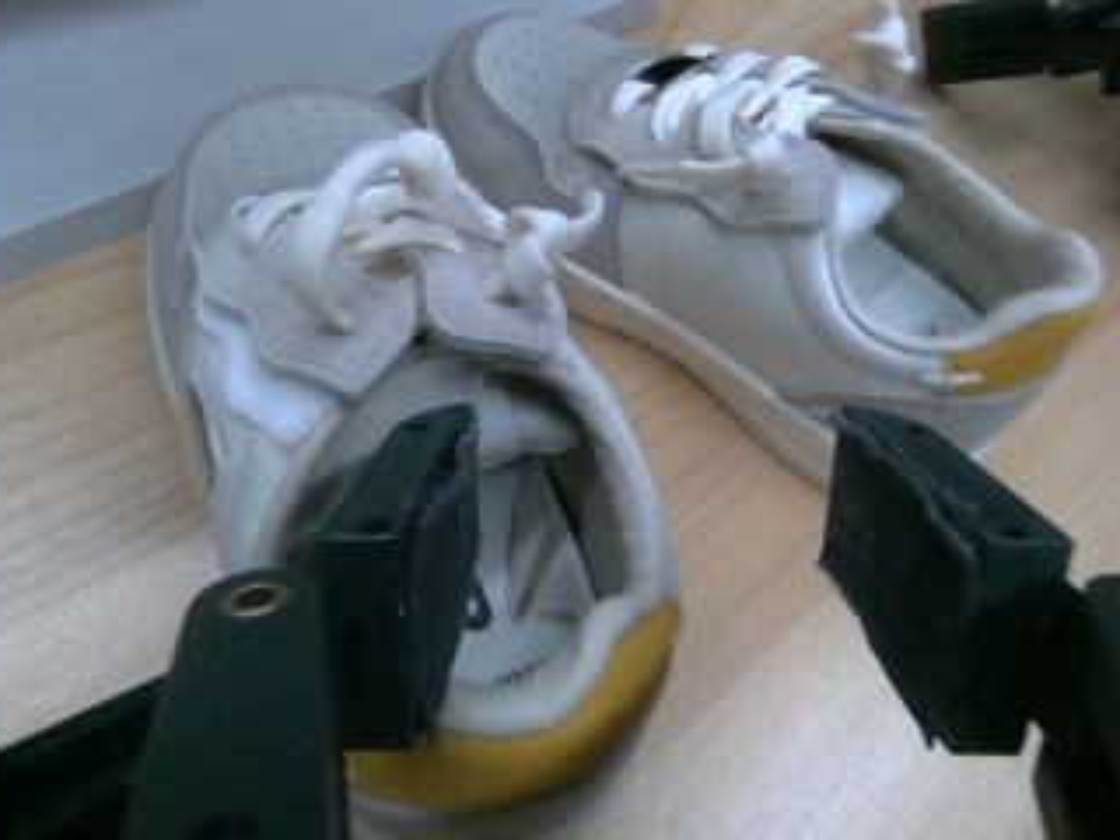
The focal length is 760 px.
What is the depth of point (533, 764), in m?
0.092
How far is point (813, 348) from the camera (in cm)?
14.9
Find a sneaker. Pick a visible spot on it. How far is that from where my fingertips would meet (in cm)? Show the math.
Where the fingertips would meet: at (650, 464), depth ≈ 11.2 cm
Sneaker: at (810, 257), depth ≈ 14.1 cm
Ahead = object depth − fingertip depth = 14.1 − 11.2 = 2.9 cm
Right of the fingertips ≈ 3.3 cm
Down from the fingertips ≈ -3.7 cm
Total distance = √(ahead² + right² + down²) = √(2.9² + 3.3² + (-3.7)²) = 5.7 cm
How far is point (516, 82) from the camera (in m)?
0.172
